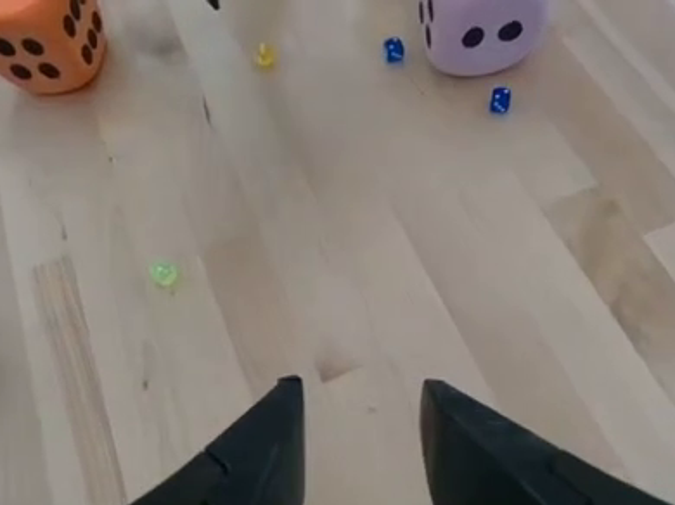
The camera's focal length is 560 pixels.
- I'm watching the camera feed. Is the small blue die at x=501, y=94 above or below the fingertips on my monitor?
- Above.
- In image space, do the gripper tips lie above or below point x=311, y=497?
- Above.
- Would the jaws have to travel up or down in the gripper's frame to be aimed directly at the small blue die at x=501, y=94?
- Up.
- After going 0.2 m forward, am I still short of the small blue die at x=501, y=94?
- Yes.
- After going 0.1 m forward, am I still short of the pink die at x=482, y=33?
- Yes.
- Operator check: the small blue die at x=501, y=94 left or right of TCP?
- Right.
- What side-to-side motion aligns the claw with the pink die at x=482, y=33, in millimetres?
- 110 mm to the right.
